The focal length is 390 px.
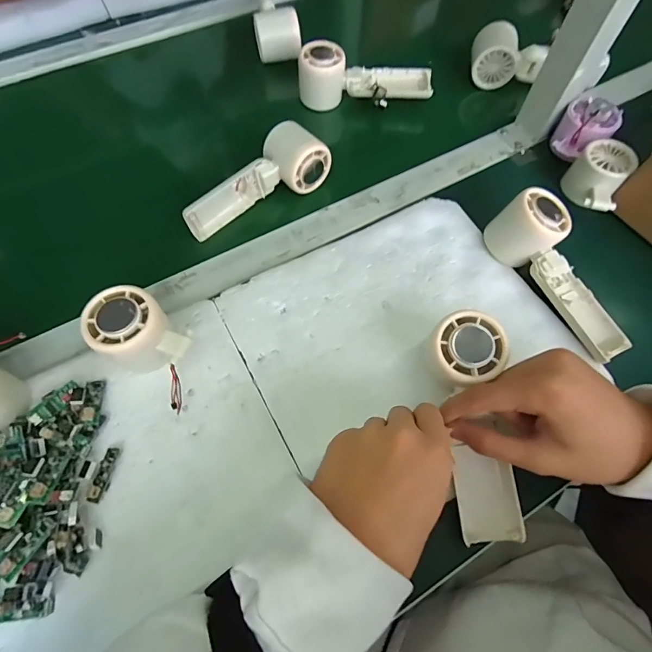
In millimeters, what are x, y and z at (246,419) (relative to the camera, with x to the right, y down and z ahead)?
(-65, 76, 318)

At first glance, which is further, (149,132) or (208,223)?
(149,132)

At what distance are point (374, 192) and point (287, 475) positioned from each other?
308mm

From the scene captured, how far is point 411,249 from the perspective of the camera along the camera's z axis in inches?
15.63

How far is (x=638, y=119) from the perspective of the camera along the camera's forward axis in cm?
58.0

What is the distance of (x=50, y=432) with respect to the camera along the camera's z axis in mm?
290

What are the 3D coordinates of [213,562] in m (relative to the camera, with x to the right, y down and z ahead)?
(-0.076, 0.161, 0.266)

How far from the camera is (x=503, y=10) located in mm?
900

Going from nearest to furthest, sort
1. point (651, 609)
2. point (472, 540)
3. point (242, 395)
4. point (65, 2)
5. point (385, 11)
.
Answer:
point (472, 540), point (242, 395), point (651, 609), point (65, 2), point (385, 11)

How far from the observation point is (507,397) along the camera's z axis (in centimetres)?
26.1

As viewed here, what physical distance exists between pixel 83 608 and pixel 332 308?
0.282 m

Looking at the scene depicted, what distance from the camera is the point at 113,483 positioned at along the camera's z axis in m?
0.289

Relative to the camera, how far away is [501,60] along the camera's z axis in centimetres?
49.0

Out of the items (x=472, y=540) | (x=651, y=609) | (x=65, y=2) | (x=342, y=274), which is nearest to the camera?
(x=472, y=540)

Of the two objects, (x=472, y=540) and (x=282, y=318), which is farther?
(x=282, y=318)

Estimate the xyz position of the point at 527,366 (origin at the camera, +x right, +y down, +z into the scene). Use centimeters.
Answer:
(13.1, 2.6, 25.5)

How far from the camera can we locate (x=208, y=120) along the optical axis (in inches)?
26.16

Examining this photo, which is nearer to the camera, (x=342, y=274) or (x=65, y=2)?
(x=342, y=274)

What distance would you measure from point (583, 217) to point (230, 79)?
0.526m

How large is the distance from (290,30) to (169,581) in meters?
0.598

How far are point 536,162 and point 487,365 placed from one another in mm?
312

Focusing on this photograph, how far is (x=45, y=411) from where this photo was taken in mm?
304

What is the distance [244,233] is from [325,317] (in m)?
0.167
